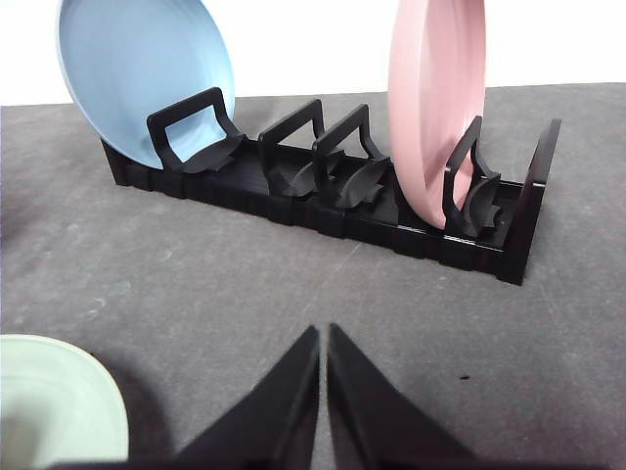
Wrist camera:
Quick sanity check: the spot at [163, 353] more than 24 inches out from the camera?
No.
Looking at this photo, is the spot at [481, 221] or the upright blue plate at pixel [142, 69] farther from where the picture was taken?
My answer is the upright blue plate at pixel [142, 69].
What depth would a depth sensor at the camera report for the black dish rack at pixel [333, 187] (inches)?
14.4 inches from the camera.
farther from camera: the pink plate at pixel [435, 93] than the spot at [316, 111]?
No.
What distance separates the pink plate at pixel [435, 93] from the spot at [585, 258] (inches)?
About 6.6 inches.
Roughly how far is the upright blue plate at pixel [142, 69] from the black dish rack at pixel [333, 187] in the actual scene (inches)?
Estimated: 9.5 inches.
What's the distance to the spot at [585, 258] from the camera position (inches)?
It's 13.0 inches away.
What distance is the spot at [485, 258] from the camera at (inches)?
Somewhere near 12.4 inches.
